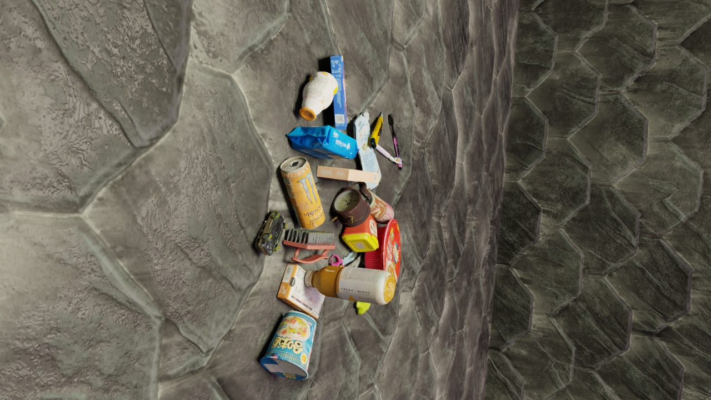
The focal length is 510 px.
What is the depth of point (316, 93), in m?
1.014
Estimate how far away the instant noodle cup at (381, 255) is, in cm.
136.5
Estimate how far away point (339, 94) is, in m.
1.118
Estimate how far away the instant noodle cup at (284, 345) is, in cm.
101.9
